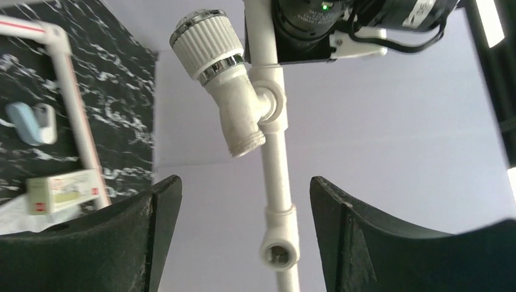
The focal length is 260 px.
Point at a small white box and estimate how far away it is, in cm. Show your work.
Position in the image: (56, 191)
Edge pixels: (61, 175), (66, 207)
Size in the image = sqrt((66 - 61)**2 + (207 - 175)**2) = 32 px
Actual size ~ 5.1 cm
Distance = focal length * actual size / size in the image = 260 * 5.1 / 32 = 41.4 cm
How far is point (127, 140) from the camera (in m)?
0.657
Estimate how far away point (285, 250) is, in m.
0.264
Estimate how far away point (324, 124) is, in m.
0.761
